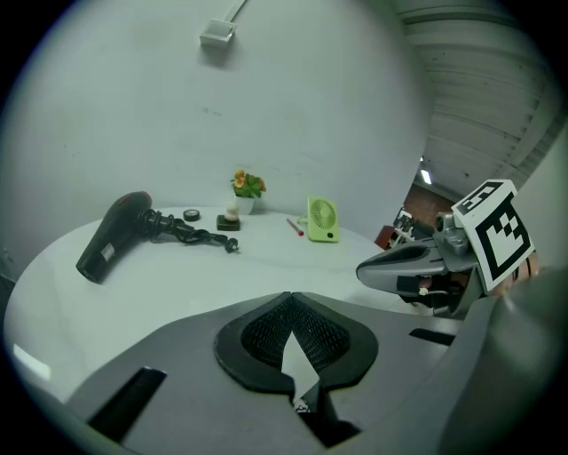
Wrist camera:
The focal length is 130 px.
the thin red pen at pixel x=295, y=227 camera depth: 49.0 centimetres
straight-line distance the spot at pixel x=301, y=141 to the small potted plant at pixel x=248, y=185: 28.4 centimetres
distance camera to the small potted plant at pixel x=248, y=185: 41.4 centimetres
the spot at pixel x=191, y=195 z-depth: 40.9 centimetres
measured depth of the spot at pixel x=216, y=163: 39.9 centimetres
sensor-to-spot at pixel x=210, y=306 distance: 18.2 centimetres
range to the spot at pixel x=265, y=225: 45.6 centimetres
